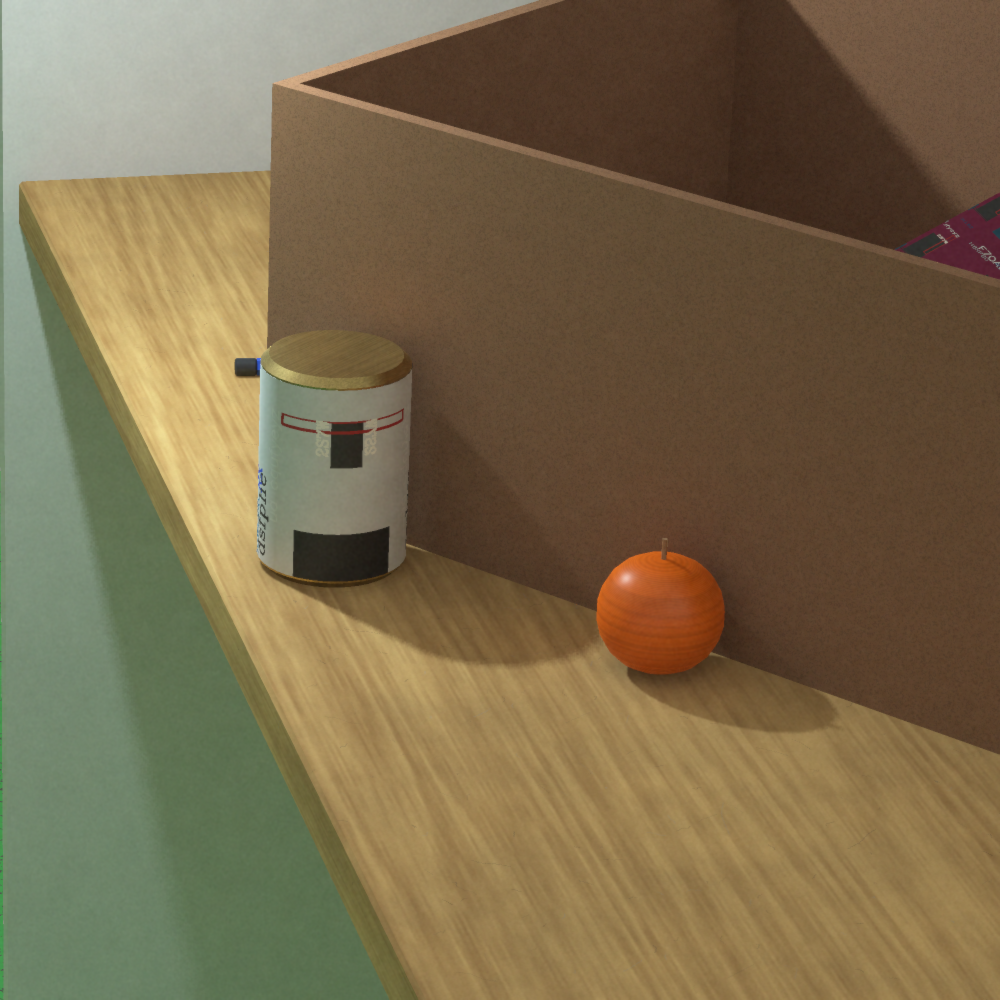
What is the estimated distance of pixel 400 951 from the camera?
1690 millimetres

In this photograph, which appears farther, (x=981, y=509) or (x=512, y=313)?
(x=512, y=313)

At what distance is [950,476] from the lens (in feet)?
6.085

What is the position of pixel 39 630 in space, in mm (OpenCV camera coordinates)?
(-301, 85, 2702)

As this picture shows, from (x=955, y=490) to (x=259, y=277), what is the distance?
68.6 cm

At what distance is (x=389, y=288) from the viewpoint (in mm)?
2036

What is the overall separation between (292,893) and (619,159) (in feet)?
2.418

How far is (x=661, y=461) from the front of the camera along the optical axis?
1.958 metres

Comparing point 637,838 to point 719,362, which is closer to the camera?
point 637,838

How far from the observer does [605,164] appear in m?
2.279

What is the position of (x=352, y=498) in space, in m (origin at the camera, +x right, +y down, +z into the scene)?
(-0.072, -0.001, 2.003)

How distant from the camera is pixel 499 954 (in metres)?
1.690

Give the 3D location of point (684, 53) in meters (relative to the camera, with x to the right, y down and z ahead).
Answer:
(0.103, -0.250, 2.311)

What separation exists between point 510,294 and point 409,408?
0.257 ft

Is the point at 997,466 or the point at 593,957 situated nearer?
the point at 593,957

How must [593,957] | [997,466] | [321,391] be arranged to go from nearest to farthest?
[593,957]
[997,466]
[321,391]

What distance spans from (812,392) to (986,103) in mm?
420

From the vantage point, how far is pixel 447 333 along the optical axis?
2.020 meters

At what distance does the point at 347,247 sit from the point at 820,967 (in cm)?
51.8

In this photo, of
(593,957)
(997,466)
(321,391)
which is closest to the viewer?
(593,957)

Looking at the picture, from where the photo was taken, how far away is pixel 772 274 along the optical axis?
1885 millimetres

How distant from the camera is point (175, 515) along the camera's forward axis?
212.0 centimetres

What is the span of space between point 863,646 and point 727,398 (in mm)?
131
